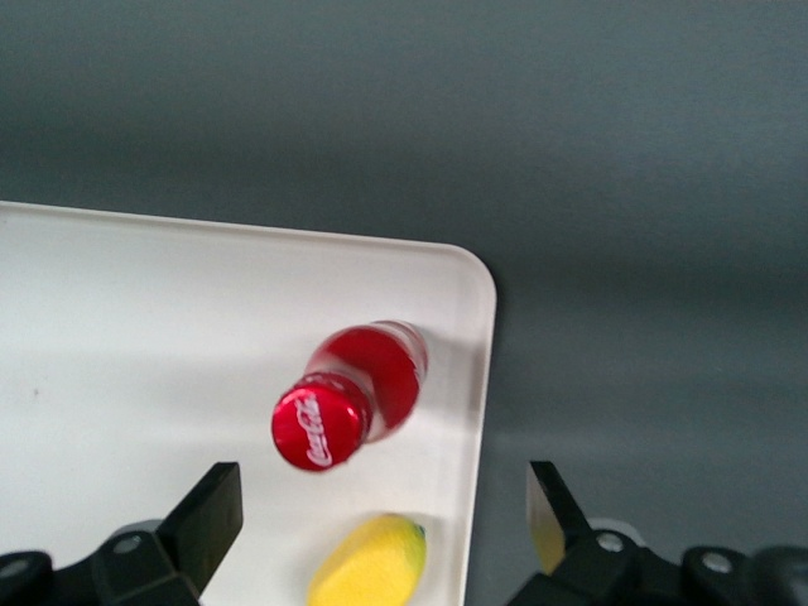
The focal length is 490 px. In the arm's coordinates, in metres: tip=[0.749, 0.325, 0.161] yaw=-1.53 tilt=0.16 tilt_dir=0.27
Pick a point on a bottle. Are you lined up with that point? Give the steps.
Bottle: pixel (355, 393)
Where the gripper would land: (391, 436)
Gap right in the image ≈ -0.008 m
Gap up in the image ≈ 0.025 m
Image right, in the arm's axes = (cos(yaw), sin(yaw)) = (cos(-1.53), sin(-1.53)) = (0.041, -0.999)
Image up, in the arm's axes = (-sin(yaw), cos(yaw)) = (0.999, 0.041)
Move = gap right × image right + gap up × image up = -0.008 × (0.041, -0.999) + 0.025 × (0.999, 0.041) = (0.025, 0.009) m
New position = tip + move = (0.749, 0.325) + (0.025, 0.009) = (0.774, 0.334) m
Length of the move = √(0.025² + 0.009²) = 0.027 m
Lined up (within 0.02 m)? 0.027 ≥ 0.02, so no
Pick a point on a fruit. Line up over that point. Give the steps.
Fruit: pixel (370, 561)
Where the gripper would land: (391, 436)
Gap right in the image ≈ -0.021 m
Gap up in the image ≈ -0.091 m
Image right, in the arm's axes = (cos(yaw), sin(yaw)) = (cos(-1.53), sin(-1.53)) = (0.041, -0.999)
Image up, in the arm's axes = (-sin(yaw), cos(yaw)) = (0.999, 0.041)
Move = gap right × image right + gap up × image up = -0.021 × (0.041, -0.999) + (-0.091) × (0.999, 0.041) = (-0.092, 0.017) m
New position = tip + move = (0.749, 0.325) + (-0.092, 0.017) = (0.657, 0.342) m
Length of the move = √((-0.092)² + 0.017²) = 0.094 m
Already lined up (within 0.02 m)? 0.094 ≥ 0.02, so no
